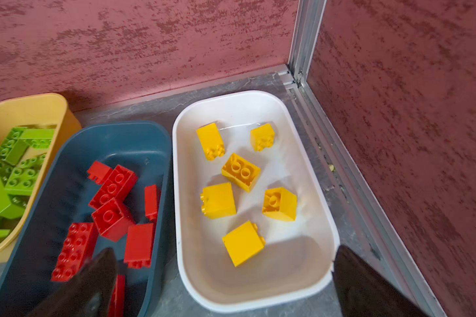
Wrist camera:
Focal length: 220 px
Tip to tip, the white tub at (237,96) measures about 25 centimeters.
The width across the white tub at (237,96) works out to 16 centimeters.
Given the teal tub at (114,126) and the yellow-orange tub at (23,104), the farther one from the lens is the yellow-orange tub.
